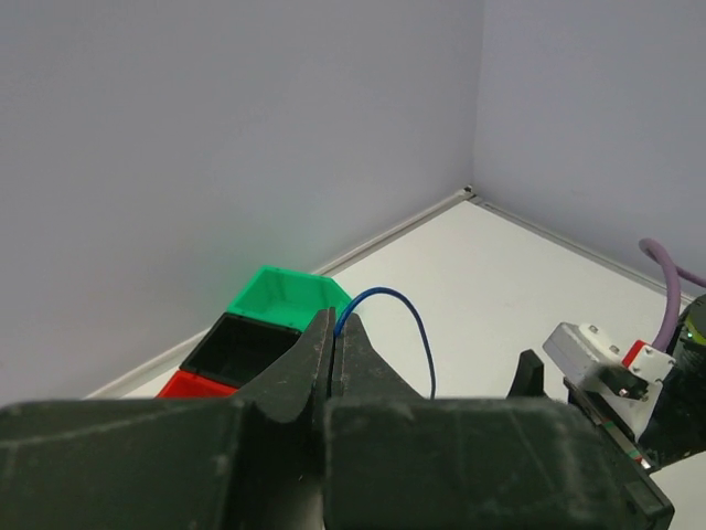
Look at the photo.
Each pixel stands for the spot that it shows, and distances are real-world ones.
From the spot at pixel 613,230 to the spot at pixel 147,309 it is 86 cm.
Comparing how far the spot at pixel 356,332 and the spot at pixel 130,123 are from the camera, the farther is the spot at pixel 130,123.
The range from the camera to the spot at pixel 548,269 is 81 cm.
